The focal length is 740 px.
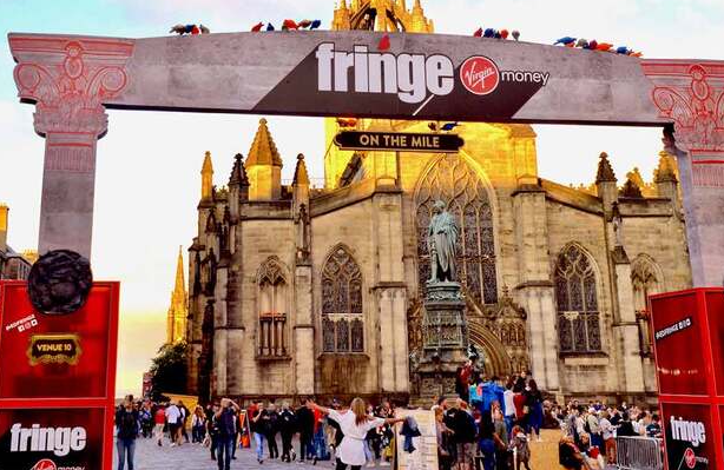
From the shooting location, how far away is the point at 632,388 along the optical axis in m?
31.3

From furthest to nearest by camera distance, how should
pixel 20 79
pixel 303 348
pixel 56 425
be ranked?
pixel 303 348
pixel 20 79
pixel 56 425

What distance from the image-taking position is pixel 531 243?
32.1 meters

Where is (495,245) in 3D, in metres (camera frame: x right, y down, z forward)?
(5.99, 0.48, 32.98)

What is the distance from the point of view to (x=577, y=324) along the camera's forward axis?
3237 cm

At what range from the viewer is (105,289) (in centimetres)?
820

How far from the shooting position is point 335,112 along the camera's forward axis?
9900 millimetres

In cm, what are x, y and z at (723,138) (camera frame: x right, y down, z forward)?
(510, -137, 1036)

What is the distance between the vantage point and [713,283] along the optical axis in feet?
32.3

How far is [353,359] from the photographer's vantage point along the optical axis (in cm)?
3091

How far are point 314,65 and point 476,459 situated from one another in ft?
27.7

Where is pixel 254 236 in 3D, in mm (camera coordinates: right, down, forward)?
(-4629, 50, 31719)

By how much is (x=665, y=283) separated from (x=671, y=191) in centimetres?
439

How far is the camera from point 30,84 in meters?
9.15

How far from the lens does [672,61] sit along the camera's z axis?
34.2ft

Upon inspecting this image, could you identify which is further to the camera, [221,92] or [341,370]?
[341,370]

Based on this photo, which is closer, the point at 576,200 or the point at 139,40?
the point at 139,40

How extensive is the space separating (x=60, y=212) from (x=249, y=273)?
22.4 metres

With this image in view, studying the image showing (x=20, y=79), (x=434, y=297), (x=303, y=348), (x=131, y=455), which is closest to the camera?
(x=20, y=79)

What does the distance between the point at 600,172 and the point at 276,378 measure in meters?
17.5

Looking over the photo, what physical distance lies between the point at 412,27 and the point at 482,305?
26888mm

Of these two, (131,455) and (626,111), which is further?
(131,455)

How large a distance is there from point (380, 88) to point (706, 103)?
184 inches
